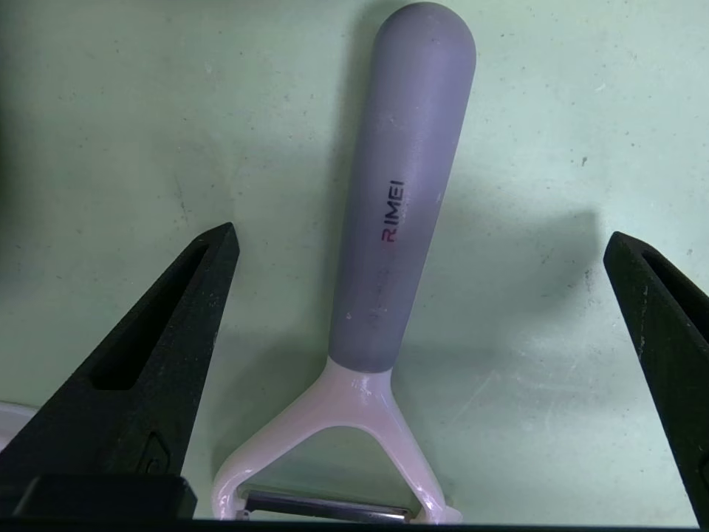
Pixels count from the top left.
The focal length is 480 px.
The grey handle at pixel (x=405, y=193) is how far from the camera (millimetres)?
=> It's 97 millimetres away.
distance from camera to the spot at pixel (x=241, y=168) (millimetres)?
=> Estimated at 114 millimetres.
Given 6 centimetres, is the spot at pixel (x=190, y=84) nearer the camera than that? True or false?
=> False
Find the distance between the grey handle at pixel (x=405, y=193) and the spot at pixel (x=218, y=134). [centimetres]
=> My estimate is 4.7 centimetres.
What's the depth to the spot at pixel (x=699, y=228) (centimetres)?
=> That's 11.9 centimetres.
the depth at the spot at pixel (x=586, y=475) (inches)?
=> Roughly 5.2 inches from the viewpoint.
